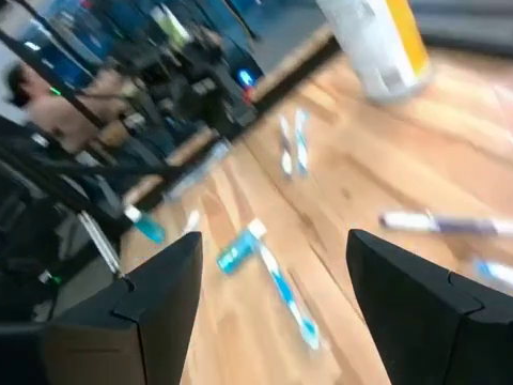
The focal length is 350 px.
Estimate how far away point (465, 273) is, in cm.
32.5
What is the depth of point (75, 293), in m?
0.809
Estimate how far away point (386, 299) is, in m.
0.086
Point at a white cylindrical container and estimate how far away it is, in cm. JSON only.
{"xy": [376, 35], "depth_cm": 48.1}
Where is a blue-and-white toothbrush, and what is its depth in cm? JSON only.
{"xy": [308, 326], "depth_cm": 38.6}
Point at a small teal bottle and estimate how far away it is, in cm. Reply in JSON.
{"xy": [244, 246], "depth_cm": 53.4}
